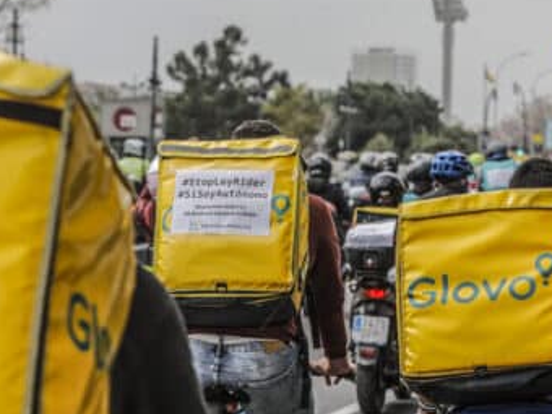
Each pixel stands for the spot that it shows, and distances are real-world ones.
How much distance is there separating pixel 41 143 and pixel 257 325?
11.7 ft

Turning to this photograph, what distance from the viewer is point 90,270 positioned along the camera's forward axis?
1.87m

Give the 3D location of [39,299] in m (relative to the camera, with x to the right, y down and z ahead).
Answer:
(-0.28, 0.11, 1.77)

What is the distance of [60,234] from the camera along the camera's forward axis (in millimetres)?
1805

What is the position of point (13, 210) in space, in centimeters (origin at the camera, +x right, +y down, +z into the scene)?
(-31, 0, 178)

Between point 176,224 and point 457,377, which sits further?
point 176,224

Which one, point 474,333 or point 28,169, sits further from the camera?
point 474,333

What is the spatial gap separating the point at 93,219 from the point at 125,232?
11cm

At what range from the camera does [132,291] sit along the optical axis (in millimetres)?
2019

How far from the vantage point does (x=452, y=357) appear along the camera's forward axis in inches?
163

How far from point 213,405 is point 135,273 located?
3294 millimetres

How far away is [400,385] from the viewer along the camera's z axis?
10415 mm

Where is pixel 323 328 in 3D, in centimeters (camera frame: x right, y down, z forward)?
(18, 47, 581)

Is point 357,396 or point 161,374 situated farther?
point 357,396

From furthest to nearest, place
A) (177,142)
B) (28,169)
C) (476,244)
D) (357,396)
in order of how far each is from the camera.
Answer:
1. (357,396)
2. (177,142)
3. (476,244)
4. (28,169)

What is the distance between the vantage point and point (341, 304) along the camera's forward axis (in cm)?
583

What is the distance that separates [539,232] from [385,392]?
668 cm

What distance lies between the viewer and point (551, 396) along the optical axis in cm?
413

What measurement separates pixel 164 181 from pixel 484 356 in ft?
6.02

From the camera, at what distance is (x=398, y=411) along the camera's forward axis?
34.3ft

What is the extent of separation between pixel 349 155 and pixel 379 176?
1533cm

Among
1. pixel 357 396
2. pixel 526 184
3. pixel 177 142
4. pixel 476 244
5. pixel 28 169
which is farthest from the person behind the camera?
pixel 357 396

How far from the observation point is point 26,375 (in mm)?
1761
